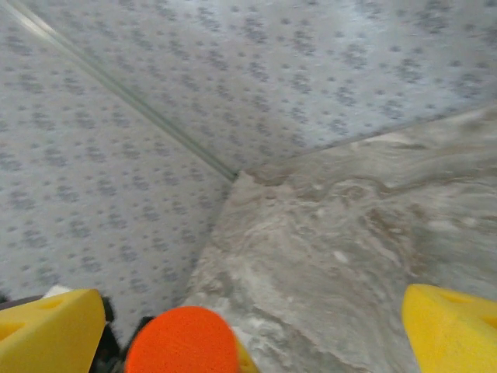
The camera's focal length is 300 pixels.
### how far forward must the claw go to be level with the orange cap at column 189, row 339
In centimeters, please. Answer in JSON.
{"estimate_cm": 3}

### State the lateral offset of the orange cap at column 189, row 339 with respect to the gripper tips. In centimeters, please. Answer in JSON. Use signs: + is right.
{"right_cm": -3}

